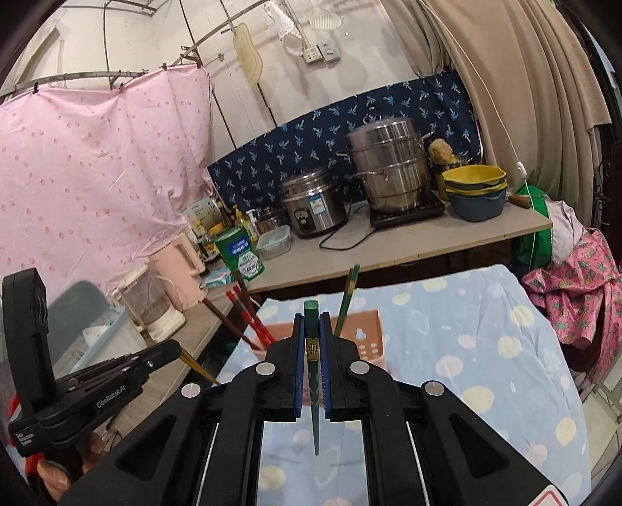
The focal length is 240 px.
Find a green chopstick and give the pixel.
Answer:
(312, 350)

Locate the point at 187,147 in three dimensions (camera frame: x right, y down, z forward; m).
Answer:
(-0.652, -0.595, 1.036)

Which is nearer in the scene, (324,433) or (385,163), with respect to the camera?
(324,433)

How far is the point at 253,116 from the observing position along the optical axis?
1.148m

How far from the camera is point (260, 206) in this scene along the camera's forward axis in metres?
1.348

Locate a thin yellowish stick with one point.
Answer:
(200, 368)

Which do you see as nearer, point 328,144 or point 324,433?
point 324,433

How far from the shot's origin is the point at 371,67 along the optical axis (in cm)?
90.2

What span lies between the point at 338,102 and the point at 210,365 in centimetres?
120.2

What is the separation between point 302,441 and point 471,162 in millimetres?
1119

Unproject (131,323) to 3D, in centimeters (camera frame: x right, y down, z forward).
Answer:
(-48.1, 16.4, 49.1)

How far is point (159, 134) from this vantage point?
889 millimetres

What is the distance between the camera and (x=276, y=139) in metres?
1.092

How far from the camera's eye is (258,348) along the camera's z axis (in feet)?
1.110

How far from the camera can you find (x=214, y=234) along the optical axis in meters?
1.162

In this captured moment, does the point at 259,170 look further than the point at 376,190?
Yes

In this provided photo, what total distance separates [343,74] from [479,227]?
98.3cm

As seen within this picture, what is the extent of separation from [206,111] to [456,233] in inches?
55.01

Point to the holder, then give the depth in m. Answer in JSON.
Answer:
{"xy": [367, 345], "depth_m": 0.351}

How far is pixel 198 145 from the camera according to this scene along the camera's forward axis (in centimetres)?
111.5
